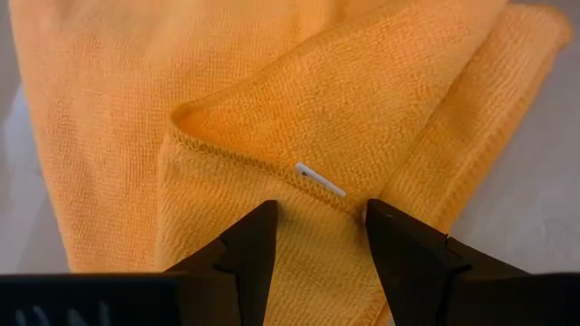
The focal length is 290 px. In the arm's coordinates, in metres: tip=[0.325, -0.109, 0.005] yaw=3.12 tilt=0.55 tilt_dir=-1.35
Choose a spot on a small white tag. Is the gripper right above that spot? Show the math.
Small white tag: pixel (320, 179)
Going straight down, the gripper lands at: (319, 217)
Gap right in the image ≈ 0.001 m
Gap up in the image ≈ 0.014 m
Image right, in the arm's axes = (cos(yaw), sin(yaw)) = (cos(3.12), sin(3.12)) = (-1.000, 0.022)
Image up, in the arm's axes = (-sin(yaw), cos(yaw)) = (-0.022, -1.000)
Move = gap right · image right + gap up · image up = 0.001 · (-1.000, 0.022) + 0.014 · (-0.022, -1.000) = (-0.001, -0.014) m
Goal = tip + move = (0.325, -0.109) + (-0.001, -0.014) = (0.324, -0.123) m
Distance to move = √((-0.001)² + (-0.014)²) = 0.014 m
Lined up (within 0.02 m)? 0.014 < 0.02, so yes
